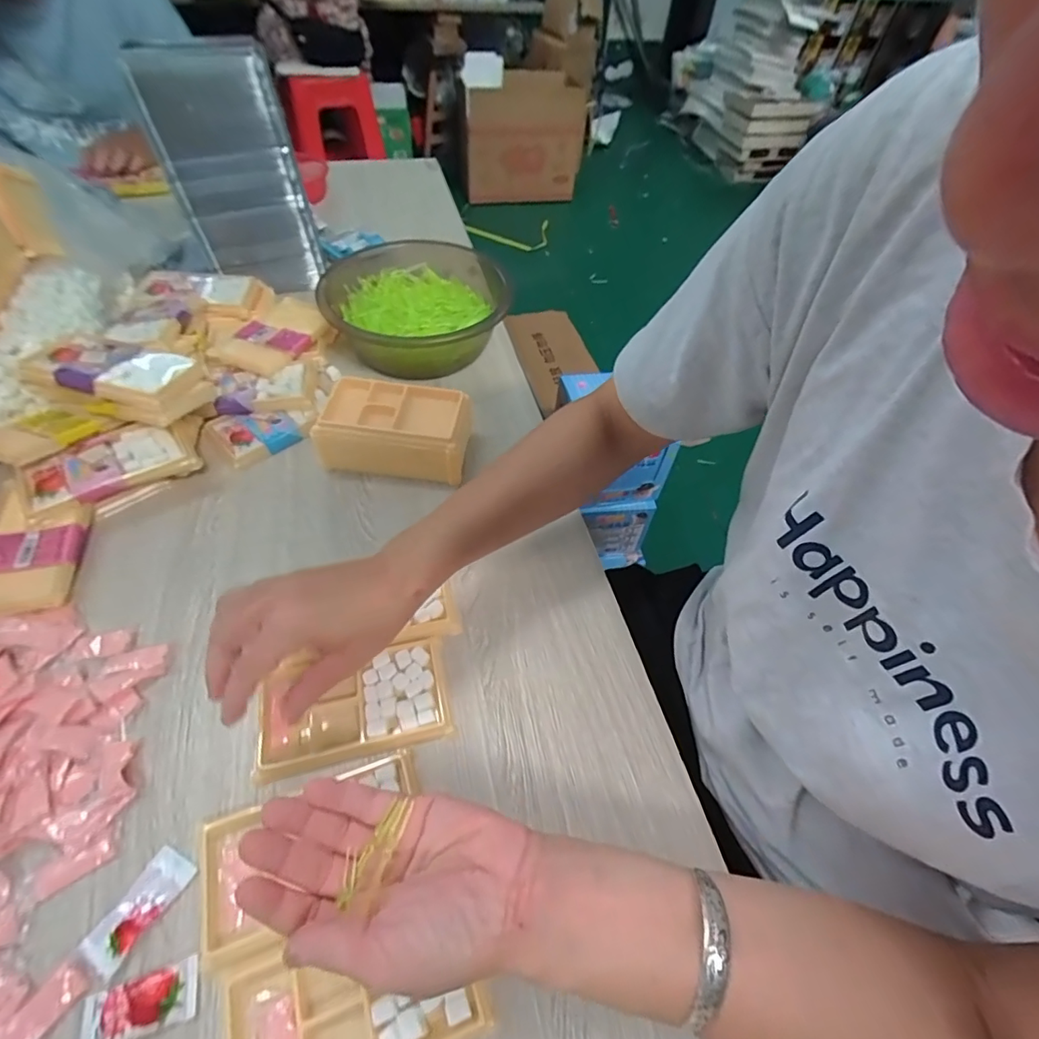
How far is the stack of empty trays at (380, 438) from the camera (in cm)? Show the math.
Opposite edges: (312, 424), (468, 446)
True span: about 15.5 cm
Span in pixels = sqrt((468 - 312)^2 + (446 - 424)^2) = 158 px
Focal length: about 520 px
Depth = focal length * true span / span in pixels = 520 * 15.5 / 158 = 51.0 cm
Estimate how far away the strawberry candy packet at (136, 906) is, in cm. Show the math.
Opposite edges: (183, 855), (88, 969)
True span: about 8.6 cm
Span in pixels = sqrt((183 - 88)^2 + (969 - 855)^2) = 148 px
Depth = focal length * true span / span in pixels = 520 * 8.6 / 148 = 30.2 cm
